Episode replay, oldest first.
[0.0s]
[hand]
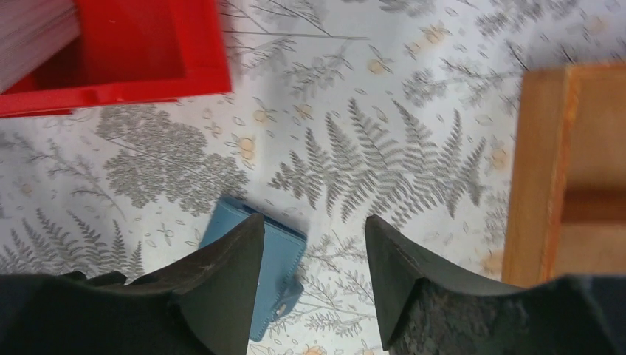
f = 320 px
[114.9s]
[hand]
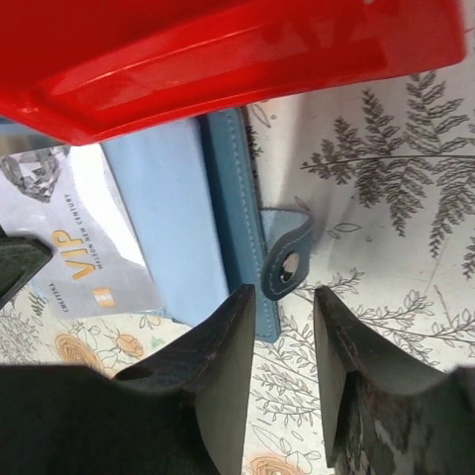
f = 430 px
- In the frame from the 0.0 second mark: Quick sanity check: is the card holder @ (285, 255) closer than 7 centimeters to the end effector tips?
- Nope
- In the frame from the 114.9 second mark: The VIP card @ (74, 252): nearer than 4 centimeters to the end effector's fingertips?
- Nope
